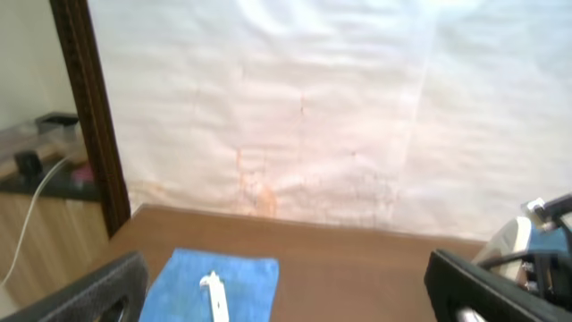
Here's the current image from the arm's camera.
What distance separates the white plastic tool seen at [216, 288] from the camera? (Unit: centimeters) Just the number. 70.0
